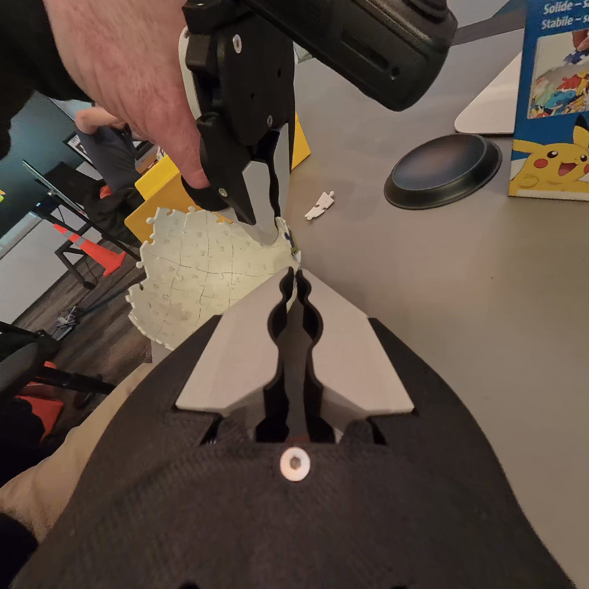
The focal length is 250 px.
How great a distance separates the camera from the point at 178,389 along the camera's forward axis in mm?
68

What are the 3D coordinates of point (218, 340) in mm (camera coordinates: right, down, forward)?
(-26, 15, 84)

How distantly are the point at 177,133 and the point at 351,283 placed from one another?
154mm

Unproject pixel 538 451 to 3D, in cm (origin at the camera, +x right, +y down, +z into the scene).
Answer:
(10.5, 6.8, 10.7)

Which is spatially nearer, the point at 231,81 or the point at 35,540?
the point at 231,81

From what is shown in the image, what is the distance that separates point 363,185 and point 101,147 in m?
2.183

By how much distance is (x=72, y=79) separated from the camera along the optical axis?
112 millimetres

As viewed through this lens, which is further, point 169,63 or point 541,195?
point 541,195

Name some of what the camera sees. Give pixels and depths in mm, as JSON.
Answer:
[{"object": "grey table", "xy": [446, 286], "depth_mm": 166}, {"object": "half-built puzzle ball", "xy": [204, 274], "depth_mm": 234}]

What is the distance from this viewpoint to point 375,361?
7.7 cm

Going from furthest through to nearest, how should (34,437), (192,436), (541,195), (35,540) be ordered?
(34,437)
(35,540)
(541,195)
(192,436)

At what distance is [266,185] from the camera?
0.171 m

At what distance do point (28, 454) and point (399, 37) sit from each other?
603 mm

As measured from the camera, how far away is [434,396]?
0.220ft

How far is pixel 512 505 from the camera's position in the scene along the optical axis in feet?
0.156

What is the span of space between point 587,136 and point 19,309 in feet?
18.503

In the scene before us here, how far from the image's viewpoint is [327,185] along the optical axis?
312mm

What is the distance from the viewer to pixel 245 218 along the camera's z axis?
0.168 m
